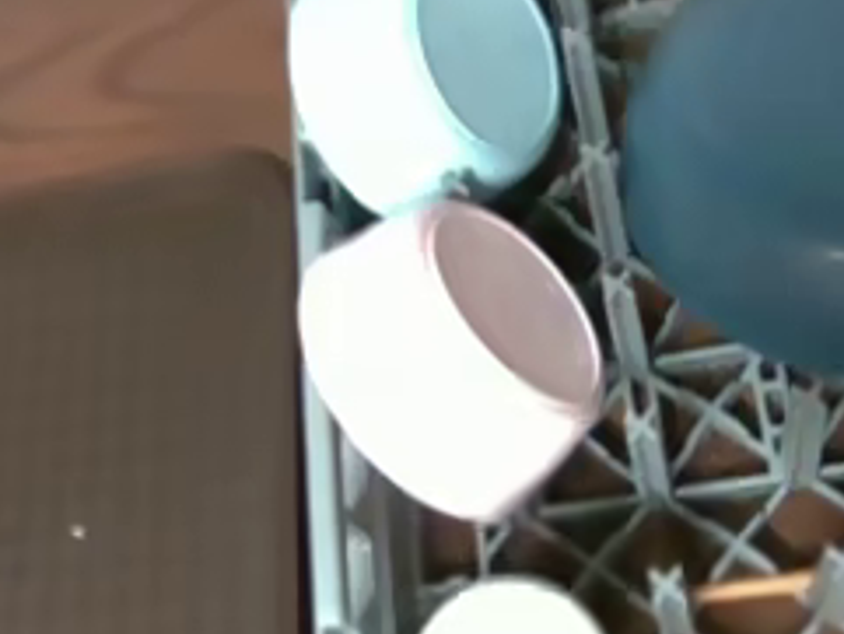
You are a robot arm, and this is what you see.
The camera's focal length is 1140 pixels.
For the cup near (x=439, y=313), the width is 4.1 inches.
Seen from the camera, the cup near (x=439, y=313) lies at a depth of 14.4 inches.
